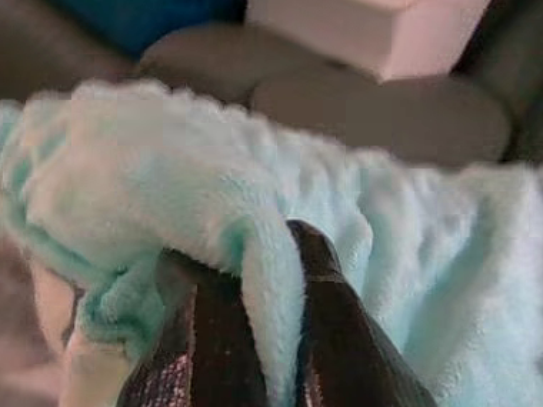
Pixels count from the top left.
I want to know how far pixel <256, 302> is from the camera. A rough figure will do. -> 0.07 metres.
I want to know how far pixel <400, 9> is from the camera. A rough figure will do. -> 0.88 metres.
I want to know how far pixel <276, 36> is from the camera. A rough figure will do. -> 1.02 metres.
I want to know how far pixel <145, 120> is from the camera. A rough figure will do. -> 0.12 metres.
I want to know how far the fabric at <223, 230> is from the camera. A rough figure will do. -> 0.08 metres.
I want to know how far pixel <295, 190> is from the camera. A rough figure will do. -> 0.13 metres.
